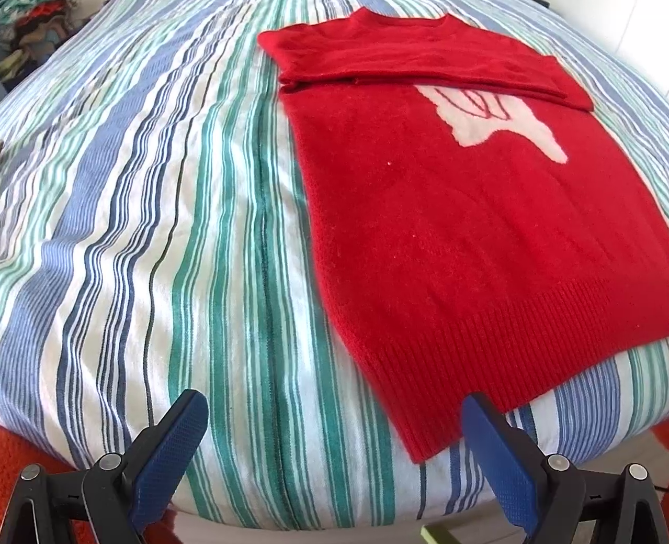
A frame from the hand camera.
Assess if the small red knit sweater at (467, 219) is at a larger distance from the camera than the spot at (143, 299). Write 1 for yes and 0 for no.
1
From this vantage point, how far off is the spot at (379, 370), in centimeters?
13.0 centimeters
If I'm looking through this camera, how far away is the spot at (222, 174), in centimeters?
20.1 centimeters
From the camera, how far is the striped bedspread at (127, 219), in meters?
0.186 meters
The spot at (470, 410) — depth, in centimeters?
9.5 centimeters
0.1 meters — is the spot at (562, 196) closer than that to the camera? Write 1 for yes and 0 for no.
0
